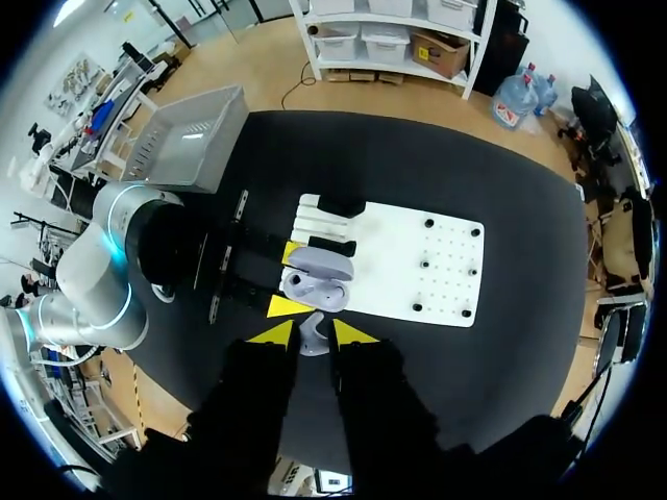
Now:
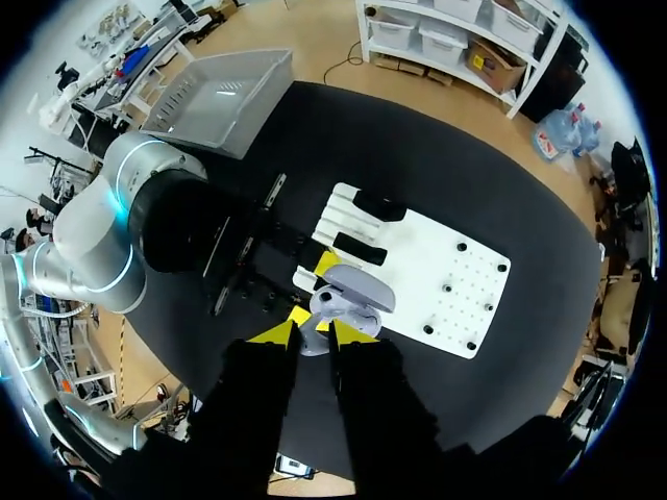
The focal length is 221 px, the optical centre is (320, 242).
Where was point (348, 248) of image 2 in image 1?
[319, 245]
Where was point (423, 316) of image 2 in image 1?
[409, 295]
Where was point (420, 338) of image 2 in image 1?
[411, 317]
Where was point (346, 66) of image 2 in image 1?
[301, 88]
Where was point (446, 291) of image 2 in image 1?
[425, 267]
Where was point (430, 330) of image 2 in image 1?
[420, 307]
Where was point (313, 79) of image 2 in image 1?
[270, 107]
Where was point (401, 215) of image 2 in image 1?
[362, 207]
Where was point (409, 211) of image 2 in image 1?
[368, 203]
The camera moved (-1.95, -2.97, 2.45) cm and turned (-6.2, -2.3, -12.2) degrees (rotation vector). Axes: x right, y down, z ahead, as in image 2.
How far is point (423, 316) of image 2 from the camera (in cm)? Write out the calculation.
In image 1: (409, 295)
Lens distortion: too large to triangulate
Depth by eye: about 25.9 cm
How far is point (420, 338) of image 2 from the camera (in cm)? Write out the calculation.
In image 1: (411, 317)
Lens distortion: too large to triangulate
Depth by eye: about 25.5 cm
